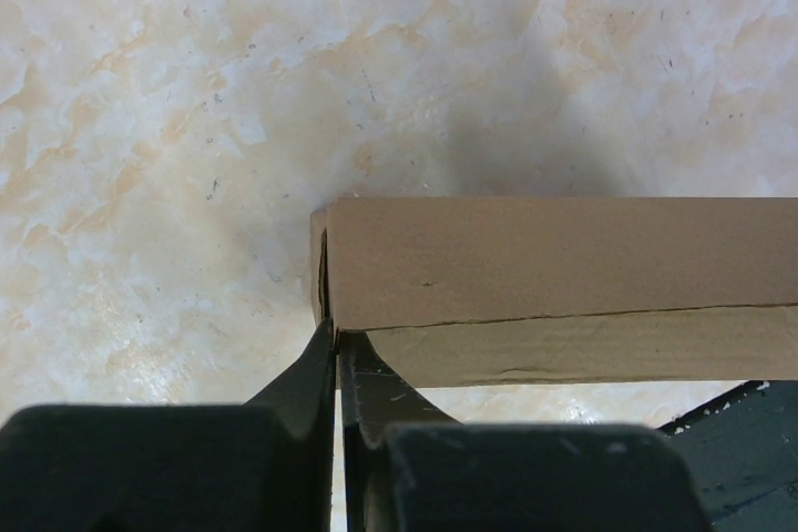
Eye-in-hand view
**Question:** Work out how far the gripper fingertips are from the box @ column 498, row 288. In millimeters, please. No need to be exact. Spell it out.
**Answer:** forty-eight millimetres

